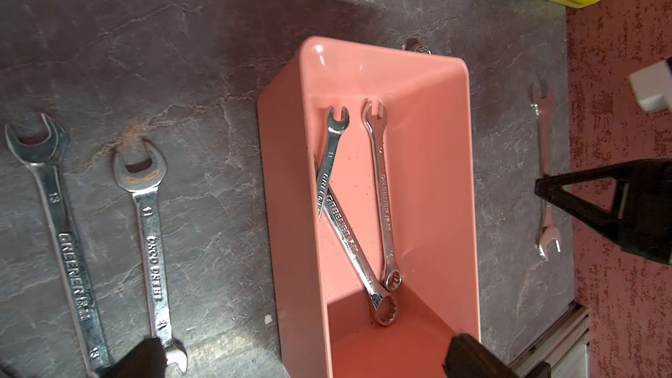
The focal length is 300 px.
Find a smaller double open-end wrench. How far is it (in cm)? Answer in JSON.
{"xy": [41, 156], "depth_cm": 16.2}
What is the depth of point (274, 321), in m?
0.241
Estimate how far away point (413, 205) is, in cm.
28.4
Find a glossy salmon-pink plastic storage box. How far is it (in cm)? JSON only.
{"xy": [366, 372], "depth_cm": 24.6}
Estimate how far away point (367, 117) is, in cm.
28.2
